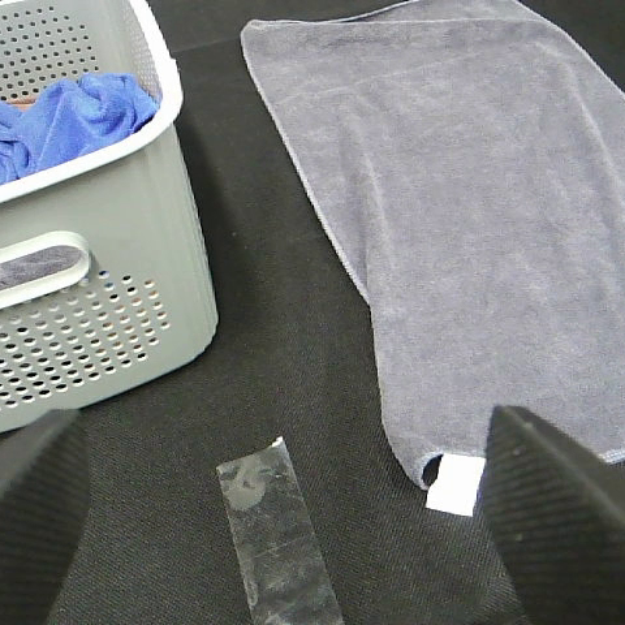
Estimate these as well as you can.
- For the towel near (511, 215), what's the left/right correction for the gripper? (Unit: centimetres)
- right 18.6 centimetres
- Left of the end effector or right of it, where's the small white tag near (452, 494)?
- right
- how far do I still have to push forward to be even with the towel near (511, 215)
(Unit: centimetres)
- about 39.5 centimetres
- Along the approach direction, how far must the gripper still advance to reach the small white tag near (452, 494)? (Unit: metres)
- about 0.201 metres
